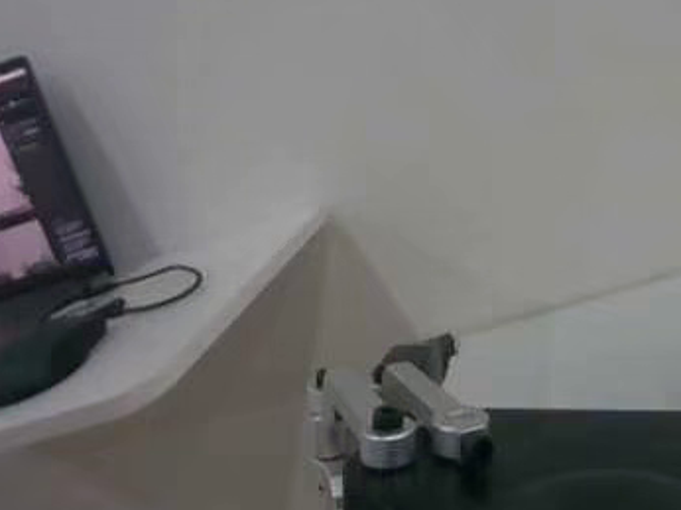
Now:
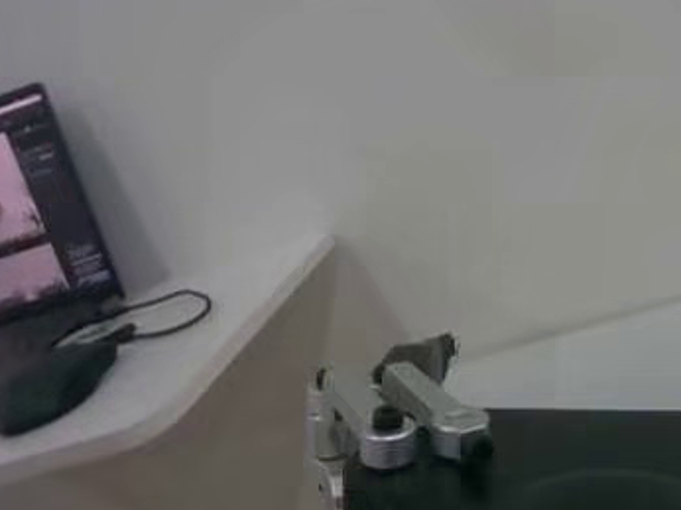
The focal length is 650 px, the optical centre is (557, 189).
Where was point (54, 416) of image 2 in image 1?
[43, 387]
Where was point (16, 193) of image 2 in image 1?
[2, 169]
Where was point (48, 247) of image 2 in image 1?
[35, 223]
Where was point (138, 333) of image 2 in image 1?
[128, 308]
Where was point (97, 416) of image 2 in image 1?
[87, 386]
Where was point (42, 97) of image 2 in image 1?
[26, 71]
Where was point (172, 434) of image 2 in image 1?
[164, 412]
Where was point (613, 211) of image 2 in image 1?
[605, 186]
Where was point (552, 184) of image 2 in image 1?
[544, 158]
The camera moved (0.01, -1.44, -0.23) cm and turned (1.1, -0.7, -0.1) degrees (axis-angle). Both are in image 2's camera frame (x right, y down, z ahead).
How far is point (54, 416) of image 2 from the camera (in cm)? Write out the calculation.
Match in image 1: (43, 387)
Lens distortion: too large to triangulate
Depth ≈ 47.7 cm
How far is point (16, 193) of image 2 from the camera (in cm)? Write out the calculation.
Match in image 1: (2, 169)
Lens distortion: too large to triangulate
Depth ≈ 72.4 cm
